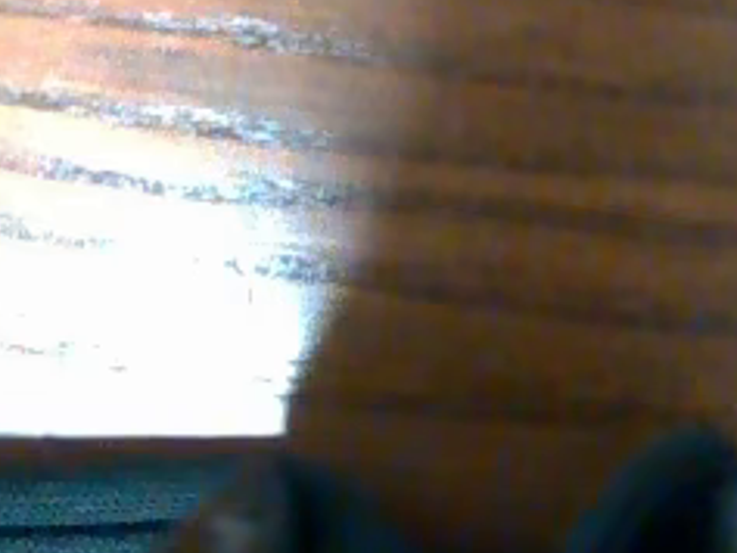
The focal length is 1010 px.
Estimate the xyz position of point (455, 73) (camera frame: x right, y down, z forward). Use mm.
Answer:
(8, -19, 91)

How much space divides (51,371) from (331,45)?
0.04m

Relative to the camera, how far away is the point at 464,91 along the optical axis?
3.59 inches

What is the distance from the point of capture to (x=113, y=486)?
0.11 meters

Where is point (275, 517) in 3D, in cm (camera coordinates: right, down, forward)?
(-0.7, 2.0, 8.7)

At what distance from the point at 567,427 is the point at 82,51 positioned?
0.06 m

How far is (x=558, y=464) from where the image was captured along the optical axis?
0.10 metres

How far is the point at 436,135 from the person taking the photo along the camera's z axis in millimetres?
93

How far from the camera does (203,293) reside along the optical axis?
101 millimetres

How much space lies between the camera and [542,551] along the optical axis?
0.338ft

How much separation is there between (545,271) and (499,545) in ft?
0.10

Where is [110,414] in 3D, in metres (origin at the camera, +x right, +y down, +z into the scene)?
(-0.025, 0.013, 0.107)

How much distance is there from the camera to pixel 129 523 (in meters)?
0.11

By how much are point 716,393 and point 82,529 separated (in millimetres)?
65

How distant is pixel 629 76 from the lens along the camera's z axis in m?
0.09

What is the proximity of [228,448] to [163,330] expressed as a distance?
1.4 cm

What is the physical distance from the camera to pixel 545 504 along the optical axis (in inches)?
4.01

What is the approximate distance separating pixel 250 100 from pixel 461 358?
3.2cm
